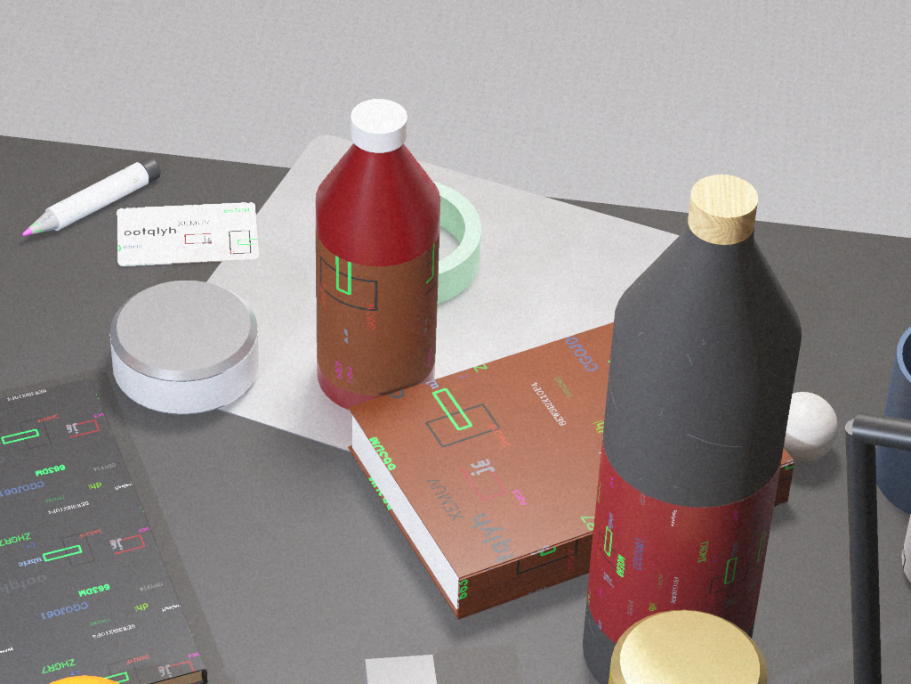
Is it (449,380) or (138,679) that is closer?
(138,679)

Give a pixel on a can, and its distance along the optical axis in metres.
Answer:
(184, 347), 1.468 metres

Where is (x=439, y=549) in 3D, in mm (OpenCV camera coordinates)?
(-9, 110, 1373)

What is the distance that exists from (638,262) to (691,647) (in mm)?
416

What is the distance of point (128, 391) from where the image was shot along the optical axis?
4.848ft

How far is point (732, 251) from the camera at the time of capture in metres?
1.153

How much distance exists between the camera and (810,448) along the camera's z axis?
56.79 inches

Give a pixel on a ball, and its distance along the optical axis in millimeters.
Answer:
[810, 427], 1439 millimeters

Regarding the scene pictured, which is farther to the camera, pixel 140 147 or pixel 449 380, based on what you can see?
pixel 140 147

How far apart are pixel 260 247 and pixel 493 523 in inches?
11.64

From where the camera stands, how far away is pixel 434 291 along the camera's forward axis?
1449 mm

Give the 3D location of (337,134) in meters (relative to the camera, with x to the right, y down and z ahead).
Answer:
(-0.132, -0.233, 2.878)

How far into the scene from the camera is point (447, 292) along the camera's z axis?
1.553 meters

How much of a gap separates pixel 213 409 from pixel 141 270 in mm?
136

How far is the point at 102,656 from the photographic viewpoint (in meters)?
1.331

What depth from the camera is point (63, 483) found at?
55.92 inches

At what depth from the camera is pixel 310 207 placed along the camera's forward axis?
1.617 metres

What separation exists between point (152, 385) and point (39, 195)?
216mm

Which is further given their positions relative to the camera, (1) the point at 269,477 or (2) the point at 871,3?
(2) the point at 871,3
